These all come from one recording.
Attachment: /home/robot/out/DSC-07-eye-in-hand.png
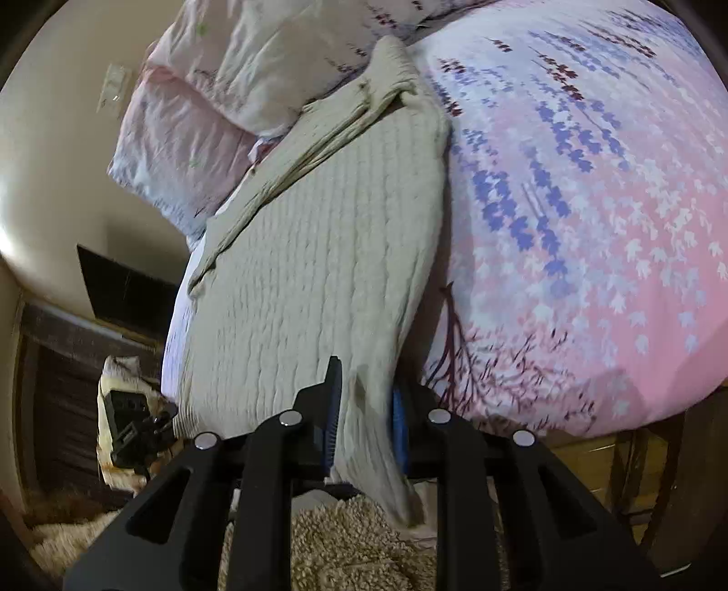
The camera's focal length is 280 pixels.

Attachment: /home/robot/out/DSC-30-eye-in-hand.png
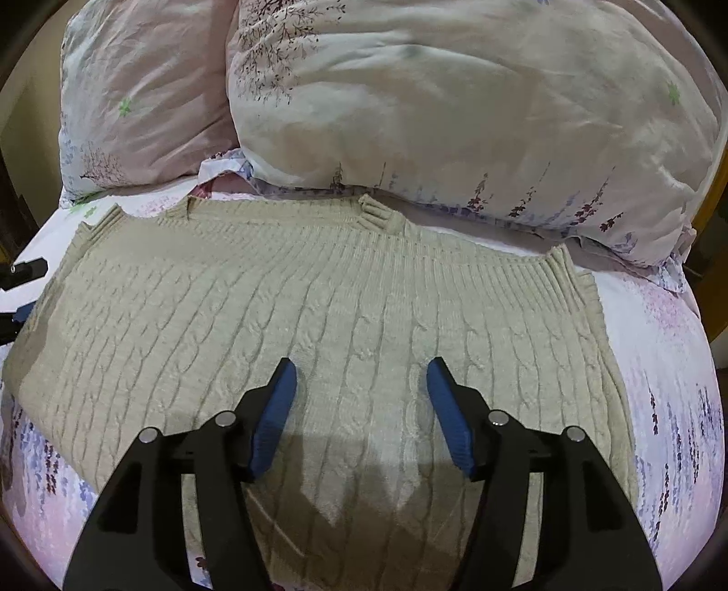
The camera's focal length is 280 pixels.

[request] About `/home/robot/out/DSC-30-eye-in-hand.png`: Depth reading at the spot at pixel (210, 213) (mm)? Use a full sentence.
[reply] The estimated depth of the spot at pixel (210, 213) from the camera is 215 millimetres.
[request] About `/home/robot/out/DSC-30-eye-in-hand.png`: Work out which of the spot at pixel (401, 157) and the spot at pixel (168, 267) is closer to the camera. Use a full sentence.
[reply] In the depth comparison of the spot at pixel (401, 157) and the spot at pixel (168, 267), the closer one is the spot at pixel (168, 267).
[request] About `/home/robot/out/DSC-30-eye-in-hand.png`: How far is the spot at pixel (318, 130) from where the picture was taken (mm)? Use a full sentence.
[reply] From where the picture was taken, the spot at pixel (318, 130) is about 172 millimetres away.
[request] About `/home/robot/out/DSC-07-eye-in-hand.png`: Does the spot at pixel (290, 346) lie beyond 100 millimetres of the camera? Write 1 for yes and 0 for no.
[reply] 1
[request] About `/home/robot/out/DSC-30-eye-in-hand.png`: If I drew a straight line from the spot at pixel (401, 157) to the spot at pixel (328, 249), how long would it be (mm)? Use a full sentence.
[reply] From the spot at pixel (401, 157) to the spot at pixel (328, 249) it is 83 millimetres.
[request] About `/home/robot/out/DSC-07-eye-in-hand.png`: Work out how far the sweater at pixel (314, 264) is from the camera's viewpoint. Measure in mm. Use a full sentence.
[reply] The sweater at pixel (314, 264) appears at a camera distance of 195 millimetres.
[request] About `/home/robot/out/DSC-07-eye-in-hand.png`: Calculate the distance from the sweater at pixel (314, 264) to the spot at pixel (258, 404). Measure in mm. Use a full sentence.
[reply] Going straight from the sweater at pixel (314, 264) to the spot at pixel (258, 404) covers 113 millimetres.
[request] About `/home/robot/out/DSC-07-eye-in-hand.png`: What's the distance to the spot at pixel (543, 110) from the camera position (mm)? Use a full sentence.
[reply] In camera coordinates, the spot at pixel (543, 110) has a depth of 105 millimetres.
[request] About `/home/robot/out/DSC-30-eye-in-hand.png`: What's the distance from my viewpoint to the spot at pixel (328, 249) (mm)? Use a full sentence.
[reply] From the lens, the spot at pixel (328, 249) is about 179 millimetres away.
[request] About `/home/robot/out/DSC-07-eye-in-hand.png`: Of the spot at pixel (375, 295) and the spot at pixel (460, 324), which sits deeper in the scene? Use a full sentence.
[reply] Of the spot at pixel (375, 295) and the spot at pixel (460, 324), the one with the larger depth is the spot at pixel (375, 295).
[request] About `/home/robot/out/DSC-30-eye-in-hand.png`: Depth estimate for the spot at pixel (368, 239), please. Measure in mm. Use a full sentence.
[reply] The spot at pixel (368, 239) has a depth from the camera of 189 millimetres.
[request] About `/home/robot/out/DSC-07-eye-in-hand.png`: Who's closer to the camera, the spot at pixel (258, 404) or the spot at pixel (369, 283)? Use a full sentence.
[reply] Comparing the spot at pixel (258, 404) with the spot at pixel (369, 283), the nearer to the camera is the spot at pixel (369, 283).
